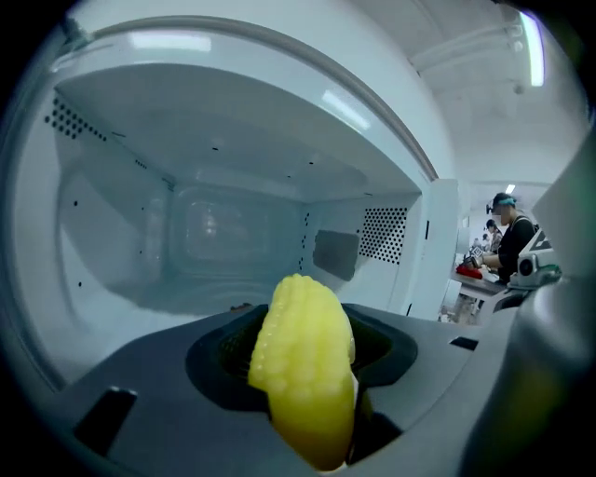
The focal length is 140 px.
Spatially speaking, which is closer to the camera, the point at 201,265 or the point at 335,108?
the point at 335,108

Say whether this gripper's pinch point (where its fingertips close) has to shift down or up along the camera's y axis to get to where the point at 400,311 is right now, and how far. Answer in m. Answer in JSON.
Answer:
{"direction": "down", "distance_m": 0.030}

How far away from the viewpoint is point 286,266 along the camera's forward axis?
1.105 feet

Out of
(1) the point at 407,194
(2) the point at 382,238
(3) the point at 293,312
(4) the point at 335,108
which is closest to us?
(4) the point at 335,108

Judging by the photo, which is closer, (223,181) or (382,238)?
(382,238)

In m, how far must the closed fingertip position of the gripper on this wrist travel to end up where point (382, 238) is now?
0.115

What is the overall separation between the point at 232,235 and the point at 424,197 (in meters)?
0.315

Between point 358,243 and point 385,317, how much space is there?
0.135 meters

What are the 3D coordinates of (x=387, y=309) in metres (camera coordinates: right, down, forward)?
(0.102, 0.084, 0.136)

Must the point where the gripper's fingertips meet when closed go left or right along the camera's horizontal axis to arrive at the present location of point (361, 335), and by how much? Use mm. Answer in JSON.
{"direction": "right", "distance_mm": 27}

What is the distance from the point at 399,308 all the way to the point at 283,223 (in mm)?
272

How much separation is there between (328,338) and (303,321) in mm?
17

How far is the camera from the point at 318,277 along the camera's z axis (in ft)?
0.856

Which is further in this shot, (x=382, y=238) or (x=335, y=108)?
(x=382, y=238)

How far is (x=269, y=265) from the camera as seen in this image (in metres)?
0.318

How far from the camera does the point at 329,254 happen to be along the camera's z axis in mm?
239

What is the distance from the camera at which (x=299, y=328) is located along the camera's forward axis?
7.2cm

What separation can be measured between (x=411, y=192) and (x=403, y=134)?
63 millimetres

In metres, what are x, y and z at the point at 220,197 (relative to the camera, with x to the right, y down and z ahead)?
(-0.156, -0.080, 0.253)

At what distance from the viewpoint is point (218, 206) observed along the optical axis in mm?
254

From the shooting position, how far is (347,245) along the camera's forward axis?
20.4 cm

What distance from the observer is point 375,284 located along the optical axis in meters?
0.156

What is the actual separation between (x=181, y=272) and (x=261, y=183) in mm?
223

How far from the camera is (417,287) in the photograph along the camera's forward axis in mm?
136

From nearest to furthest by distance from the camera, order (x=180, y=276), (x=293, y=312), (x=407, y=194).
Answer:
(x=293, y=312) < (x=407, y=194) < (x=180, y=276)

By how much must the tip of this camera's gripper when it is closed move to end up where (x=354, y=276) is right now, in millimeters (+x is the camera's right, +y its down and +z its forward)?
(70, 2, 77)

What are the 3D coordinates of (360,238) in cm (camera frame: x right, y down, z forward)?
(8.5, 0.2, 18.4)
